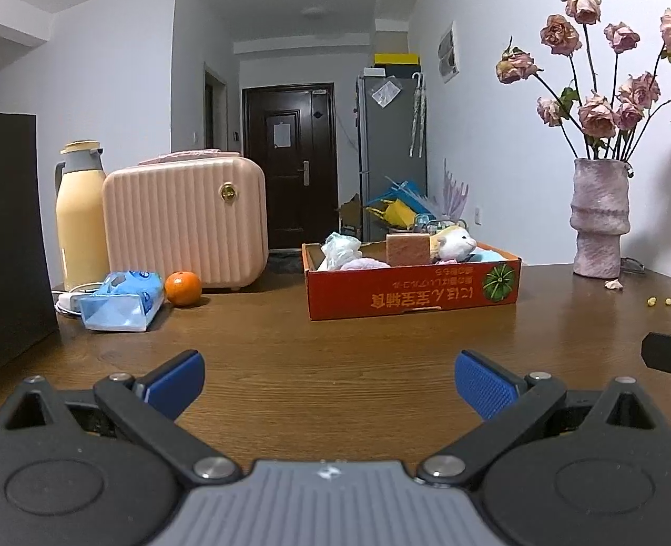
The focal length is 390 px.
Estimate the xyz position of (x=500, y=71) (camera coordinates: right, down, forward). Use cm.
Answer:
(26.8, -32.0, 53.2)

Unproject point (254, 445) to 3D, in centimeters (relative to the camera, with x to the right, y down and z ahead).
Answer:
(-6.3, 13.4, 28.2)

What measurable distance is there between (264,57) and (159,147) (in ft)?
8.630

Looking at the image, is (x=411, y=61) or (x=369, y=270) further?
(x=411, y=61)

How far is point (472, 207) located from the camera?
2133mm

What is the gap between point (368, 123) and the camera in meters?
3.078

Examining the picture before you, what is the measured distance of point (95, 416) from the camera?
0.082 meters

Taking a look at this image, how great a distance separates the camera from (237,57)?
14.297 feet

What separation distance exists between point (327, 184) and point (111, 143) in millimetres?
2863

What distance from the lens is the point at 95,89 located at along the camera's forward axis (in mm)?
2506

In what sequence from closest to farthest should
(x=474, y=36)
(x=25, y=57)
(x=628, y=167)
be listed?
(x=628, y=167) < (x=474, y=36) < (x=25, y=57)

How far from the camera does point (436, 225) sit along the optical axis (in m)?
2.183

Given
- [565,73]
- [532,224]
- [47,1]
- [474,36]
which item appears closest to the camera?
[565,73]

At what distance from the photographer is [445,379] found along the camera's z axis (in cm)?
37.3

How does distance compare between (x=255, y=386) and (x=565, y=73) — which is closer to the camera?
(x=255, y=386)

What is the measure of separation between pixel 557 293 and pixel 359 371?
0.418 meters

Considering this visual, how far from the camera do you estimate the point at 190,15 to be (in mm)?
2716

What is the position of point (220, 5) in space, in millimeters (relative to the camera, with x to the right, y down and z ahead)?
(-1123, -2600, 3076)

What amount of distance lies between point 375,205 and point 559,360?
2.760 m

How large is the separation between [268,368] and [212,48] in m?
4.019

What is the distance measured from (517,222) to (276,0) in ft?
10.424

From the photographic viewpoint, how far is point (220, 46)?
144.95 inches

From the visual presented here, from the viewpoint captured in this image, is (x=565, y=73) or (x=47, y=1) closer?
(x=565, y=73)
